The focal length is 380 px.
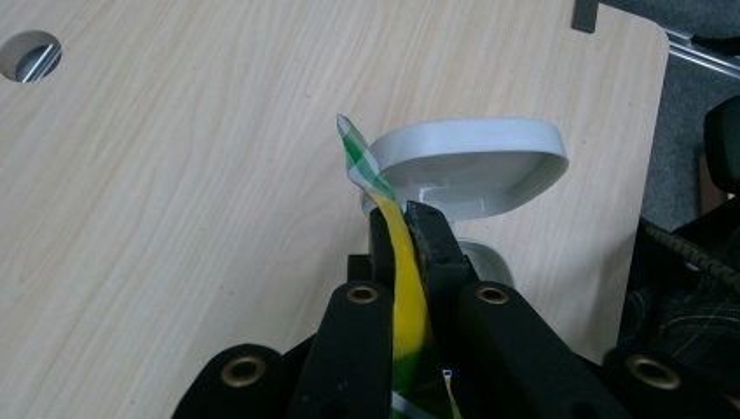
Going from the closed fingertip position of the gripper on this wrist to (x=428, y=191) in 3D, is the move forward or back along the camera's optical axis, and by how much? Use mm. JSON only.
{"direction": "forward", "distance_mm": 47}

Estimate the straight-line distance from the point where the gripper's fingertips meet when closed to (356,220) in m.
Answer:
0.181

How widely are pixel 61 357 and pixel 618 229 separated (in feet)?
1.387

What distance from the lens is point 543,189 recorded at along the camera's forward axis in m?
0.151

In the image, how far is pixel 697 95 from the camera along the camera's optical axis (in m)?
1.122

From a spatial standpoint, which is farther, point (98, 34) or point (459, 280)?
point (98, 34)

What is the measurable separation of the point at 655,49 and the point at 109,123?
48.6 centimetres

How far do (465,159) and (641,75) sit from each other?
12.77 inches

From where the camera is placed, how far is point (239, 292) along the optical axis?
0.274 metres

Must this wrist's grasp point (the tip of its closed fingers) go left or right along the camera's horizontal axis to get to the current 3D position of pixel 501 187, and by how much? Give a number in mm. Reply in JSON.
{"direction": "right", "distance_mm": 48}

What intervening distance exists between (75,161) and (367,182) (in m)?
0.298

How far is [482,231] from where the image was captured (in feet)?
0.972

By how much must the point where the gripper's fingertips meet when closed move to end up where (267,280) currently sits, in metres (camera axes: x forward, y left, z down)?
(0.164, 0.085, 0.044)

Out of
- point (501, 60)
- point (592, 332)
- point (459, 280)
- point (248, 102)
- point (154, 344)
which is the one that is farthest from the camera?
point (501, 60)

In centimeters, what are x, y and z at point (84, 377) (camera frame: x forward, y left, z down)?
(25.4, 19.3, 11.4)

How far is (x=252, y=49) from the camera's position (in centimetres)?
32.7

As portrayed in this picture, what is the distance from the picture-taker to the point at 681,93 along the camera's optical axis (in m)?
1.120

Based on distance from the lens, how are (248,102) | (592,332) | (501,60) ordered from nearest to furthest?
(592,332) → (248,102) → (501,60)

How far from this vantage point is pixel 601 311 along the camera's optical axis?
287mm

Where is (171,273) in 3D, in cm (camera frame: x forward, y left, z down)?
(27.5, 14.5, 4.6)

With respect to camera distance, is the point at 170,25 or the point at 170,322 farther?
the point at 170,25

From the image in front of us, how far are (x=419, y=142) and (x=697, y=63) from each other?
148.2cm

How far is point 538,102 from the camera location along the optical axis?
0.329 metres

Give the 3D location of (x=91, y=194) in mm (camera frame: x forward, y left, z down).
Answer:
(287, 213, -12)

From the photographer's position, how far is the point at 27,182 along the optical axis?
287mm

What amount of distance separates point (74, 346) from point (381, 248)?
28.0cm

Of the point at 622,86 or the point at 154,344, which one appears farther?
the point at 622,86
